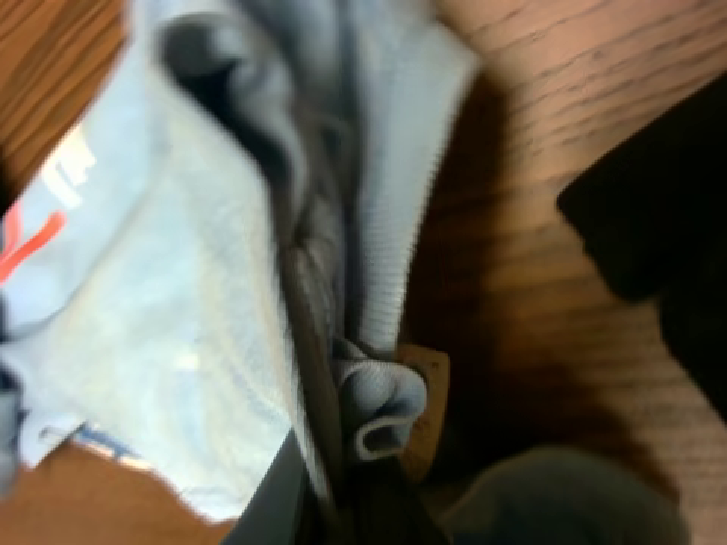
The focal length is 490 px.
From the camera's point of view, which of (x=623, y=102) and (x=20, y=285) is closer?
(x=623, y=102)

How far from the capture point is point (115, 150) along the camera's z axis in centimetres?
17.4

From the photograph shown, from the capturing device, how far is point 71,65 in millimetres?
191

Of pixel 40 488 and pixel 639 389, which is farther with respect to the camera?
pixel 40 488

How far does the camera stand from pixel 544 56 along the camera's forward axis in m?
0.125

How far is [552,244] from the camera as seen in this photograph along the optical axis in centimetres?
13.8

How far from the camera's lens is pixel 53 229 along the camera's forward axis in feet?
0.665

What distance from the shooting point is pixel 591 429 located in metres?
0.148

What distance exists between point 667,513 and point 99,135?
22.2 cm

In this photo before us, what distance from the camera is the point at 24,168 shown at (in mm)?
222

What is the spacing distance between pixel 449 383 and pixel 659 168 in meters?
0.086

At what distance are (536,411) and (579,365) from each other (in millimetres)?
20

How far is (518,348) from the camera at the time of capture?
5.90 inches

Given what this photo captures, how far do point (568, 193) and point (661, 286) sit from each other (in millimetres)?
32

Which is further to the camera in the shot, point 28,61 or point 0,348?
point 0,348

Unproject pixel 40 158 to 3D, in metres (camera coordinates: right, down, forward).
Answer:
(-0.148, -0.052, 0.215)

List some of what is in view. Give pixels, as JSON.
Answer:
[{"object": "shirt", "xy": [202, 256]}]

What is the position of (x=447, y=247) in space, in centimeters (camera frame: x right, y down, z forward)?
(2.5, -0.8, 15.0)
